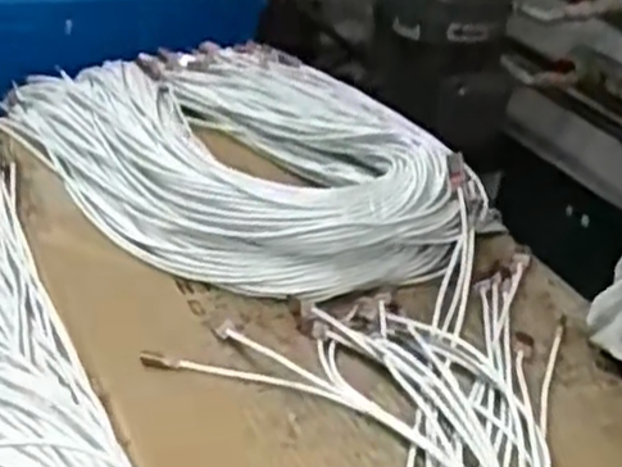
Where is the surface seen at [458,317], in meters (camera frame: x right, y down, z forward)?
(0.105, 0.061, 0.660)

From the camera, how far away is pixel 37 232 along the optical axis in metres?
0.736

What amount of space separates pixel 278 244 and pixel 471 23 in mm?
1105

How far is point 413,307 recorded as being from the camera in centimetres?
67.7

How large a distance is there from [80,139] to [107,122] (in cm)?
3.6

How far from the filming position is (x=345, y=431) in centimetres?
54.0

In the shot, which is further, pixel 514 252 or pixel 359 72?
pixel 359 72

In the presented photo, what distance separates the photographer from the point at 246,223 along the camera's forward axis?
65.2 cm

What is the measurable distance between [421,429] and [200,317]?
18.6 cm

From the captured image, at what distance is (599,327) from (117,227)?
37.3 cm

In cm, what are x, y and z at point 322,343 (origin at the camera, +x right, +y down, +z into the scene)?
(0.8, 7.7, 63.9)

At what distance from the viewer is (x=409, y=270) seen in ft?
2.276

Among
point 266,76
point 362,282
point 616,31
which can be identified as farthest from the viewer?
point 616,31

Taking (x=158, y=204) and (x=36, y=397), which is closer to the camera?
(x=36, y=397)

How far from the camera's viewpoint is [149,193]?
2.338ft

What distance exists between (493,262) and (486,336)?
0.107 meters

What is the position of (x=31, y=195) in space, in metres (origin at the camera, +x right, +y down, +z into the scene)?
(-0.247, -0.033, 0.801)

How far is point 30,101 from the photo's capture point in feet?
2.967

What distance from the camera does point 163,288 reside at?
67.0cm

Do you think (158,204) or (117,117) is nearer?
(158,204)

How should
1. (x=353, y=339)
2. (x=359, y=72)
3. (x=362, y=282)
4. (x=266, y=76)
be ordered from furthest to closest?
(x=359, y=72)
(x=266, y=76)
(x=362, y=282)
(x=353, y=339)

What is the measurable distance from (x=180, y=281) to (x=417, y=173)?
7.43 inches

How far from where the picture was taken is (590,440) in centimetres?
55.0
